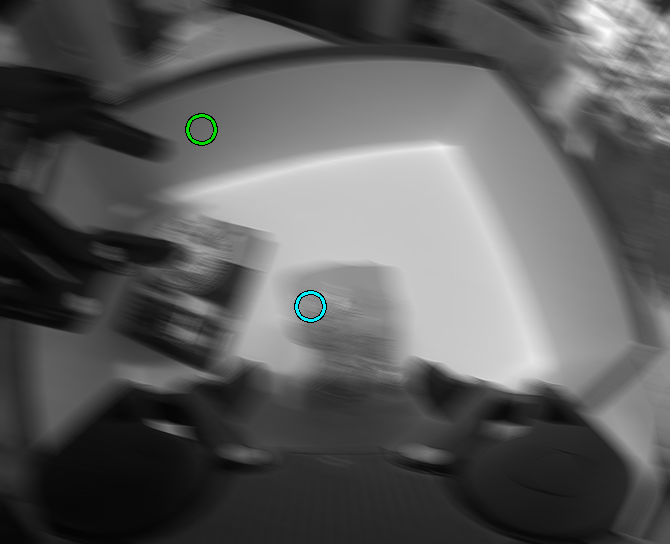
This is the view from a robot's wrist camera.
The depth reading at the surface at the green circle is 19 cm.
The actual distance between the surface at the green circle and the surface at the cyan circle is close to 15 cm.
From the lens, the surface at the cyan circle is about 19 cm away.
